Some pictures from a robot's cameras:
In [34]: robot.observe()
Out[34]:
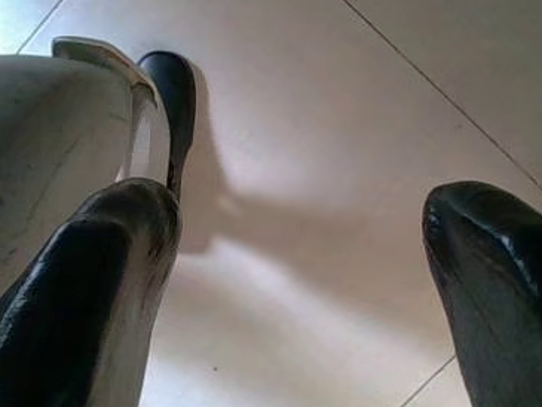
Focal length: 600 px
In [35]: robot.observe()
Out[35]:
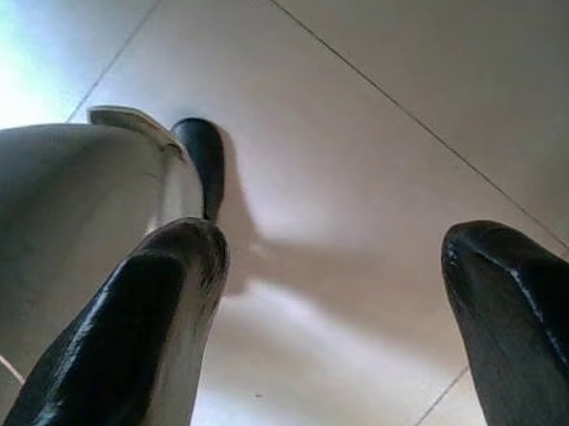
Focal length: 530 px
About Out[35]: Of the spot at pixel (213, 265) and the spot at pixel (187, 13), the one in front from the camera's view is the spot at pixel (213, 265).
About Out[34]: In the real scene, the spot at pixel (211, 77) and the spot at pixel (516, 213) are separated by 545 mm, point to point.
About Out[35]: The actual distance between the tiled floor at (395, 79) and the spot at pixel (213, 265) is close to 554 mm.
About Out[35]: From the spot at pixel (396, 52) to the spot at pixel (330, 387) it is 426 mm.
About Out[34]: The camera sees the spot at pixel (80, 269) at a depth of 68 mm.
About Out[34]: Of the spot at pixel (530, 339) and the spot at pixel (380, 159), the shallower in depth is the spot at pixel (530, 339).
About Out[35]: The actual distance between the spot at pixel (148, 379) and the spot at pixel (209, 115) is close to 566 mm.
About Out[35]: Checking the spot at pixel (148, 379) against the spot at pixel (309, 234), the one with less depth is the spot at pixel (148, 379).
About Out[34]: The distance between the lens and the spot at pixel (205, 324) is 681 mm.
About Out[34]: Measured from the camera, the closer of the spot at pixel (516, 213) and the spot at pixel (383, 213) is the spot at pixel (516, 213).
